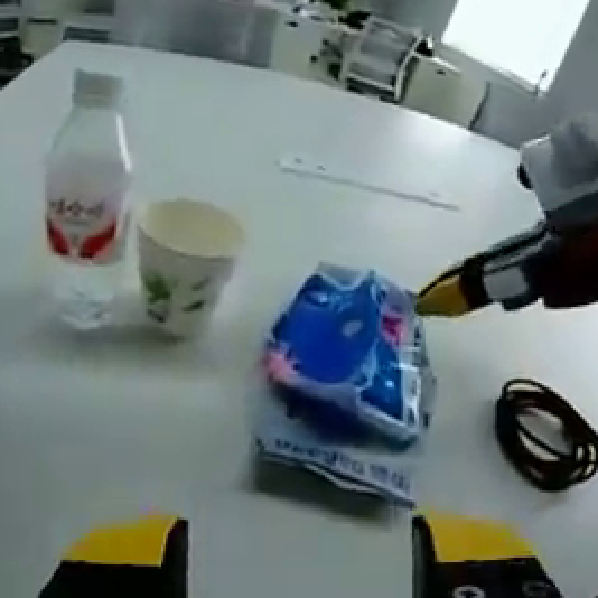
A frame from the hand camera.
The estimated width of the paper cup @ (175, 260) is 2.3 in.
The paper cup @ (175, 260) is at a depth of 10.8 in.
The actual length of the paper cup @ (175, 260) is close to 3.5 in.
